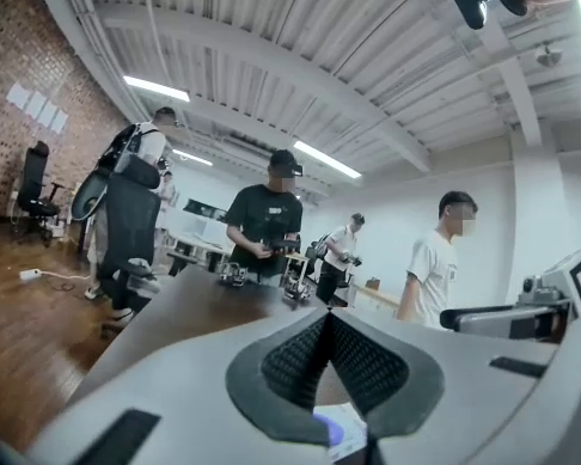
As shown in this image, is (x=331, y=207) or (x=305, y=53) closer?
(x=305, y=53)

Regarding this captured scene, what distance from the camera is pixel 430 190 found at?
2188mm

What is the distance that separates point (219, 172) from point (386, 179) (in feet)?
14.894

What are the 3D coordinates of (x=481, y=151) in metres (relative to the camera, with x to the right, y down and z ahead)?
(2.470, -1.055, 1.428)

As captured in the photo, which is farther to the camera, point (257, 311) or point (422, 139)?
point (422, 139)

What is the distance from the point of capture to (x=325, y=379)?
41.0 centimetres

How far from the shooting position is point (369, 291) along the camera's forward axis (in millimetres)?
1829

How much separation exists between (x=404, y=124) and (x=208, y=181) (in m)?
5.120

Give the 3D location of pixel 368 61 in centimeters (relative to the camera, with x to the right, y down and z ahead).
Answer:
(73.6, -178.3, 128.7)

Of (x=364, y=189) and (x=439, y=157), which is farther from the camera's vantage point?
(x=364, y=189)

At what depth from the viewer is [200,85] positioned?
96.32 inches

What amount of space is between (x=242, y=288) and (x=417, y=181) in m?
2.999

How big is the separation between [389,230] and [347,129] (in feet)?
6.175

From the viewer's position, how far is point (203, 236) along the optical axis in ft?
6.621

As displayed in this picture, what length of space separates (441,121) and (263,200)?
2413mm

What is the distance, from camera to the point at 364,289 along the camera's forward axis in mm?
1905

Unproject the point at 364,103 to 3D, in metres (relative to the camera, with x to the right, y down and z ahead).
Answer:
(0.849, -1.589, 1.766)

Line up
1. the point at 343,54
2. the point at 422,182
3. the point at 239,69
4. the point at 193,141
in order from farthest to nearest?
the point at 193,141 → the point at 422,182 → the point at 239,69 → the point at 343,54

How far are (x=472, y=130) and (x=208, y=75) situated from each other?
3912mm

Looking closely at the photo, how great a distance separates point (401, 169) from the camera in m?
2.789

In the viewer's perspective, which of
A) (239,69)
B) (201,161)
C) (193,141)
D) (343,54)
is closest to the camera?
(343,54)

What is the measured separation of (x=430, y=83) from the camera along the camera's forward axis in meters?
1.160

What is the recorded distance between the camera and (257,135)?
312.9 cm
